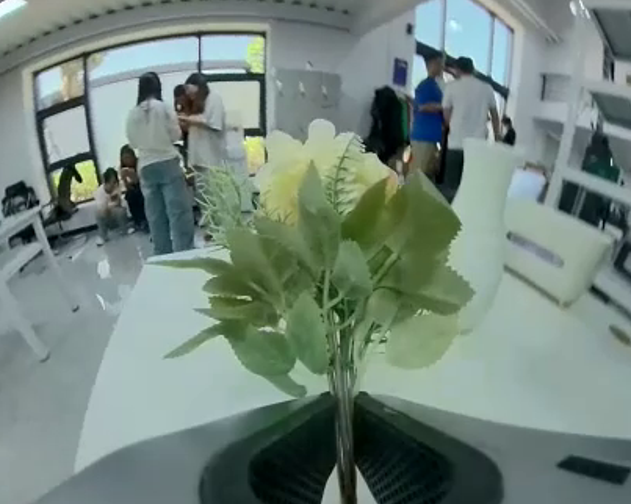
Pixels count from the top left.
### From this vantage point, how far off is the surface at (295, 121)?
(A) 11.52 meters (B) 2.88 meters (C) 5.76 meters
(B) 2.88 meters

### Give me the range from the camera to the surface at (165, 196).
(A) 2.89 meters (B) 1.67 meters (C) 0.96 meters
(B) 1.67 meters

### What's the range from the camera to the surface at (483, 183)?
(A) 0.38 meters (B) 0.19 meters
(B) 0.19 meters

